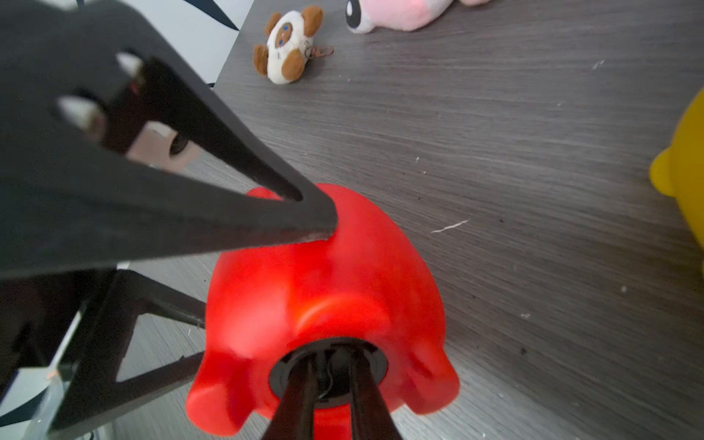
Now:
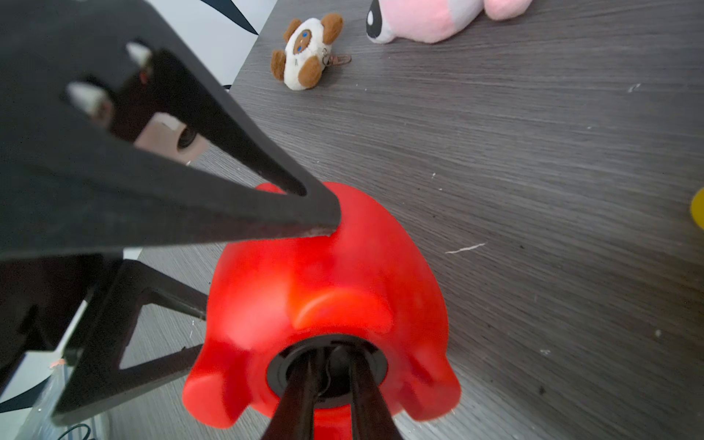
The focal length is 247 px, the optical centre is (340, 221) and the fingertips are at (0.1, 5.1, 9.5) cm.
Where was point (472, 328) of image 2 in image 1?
[458, 300]
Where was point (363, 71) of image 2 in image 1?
[346, 62]
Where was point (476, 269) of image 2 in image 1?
[460, 245]
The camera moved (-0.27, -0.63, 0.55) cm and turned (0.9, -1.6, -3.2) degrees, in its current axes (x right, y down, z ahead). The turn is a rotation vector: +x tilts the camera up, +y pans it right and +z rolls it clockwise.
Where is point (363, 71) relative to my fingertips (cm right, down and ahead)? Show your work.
Match in image 1: (346, 62)
Lens distortion: small
With the camera's turn undone = (346, 62) rotated by (-0.9, 1.6, 3.2) degrees = (362, 68)
Shift in y = 68 - 71 = -3 px, too small to triangulate
Depth ≈ 26.2 cm
Right of the camera ≈ 2.5 cm
Down from the camera ≈ -14.9 cm
Offset = (right, down, depth) - fingertips = (2.5, -14.9, 26.2) - (0.1, 5.1, 9.5) = (2.4, -20.0, 16.7) cm
Is that point where the fingertips would close? no
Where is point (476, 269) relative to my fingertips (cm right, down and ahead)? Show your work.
Match in image 1: (460, 245)
Lens distortion: small, but non-square pixels can throw off triangulation
Depth ≈ 15.3 cm
Right of the camera ≈ 8.4 cm
Down from the camera ≈ 2.8 cm
Offset = (right, down, depth) - fingertips = (8.4, 2.8, 15.3) - (0.1, 5.1, 9.5) = (8.3, -2.3, 5.8) cm
Is that point where the fingertips would close? no
